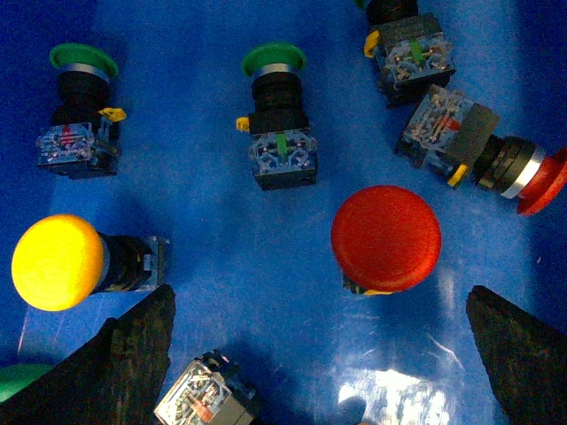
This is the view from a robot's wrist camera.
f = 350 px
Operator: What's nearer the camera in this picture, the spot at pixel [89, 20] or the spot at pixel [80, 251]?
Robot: The spot at pixel [80, 251].
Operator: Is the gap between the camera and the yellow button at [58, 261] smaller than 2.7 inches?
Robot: No.
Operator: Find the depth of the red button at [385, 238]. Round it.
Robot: About 5 inches.
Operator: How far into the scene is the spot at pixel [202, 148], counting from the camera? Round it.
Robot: About 9 inches.
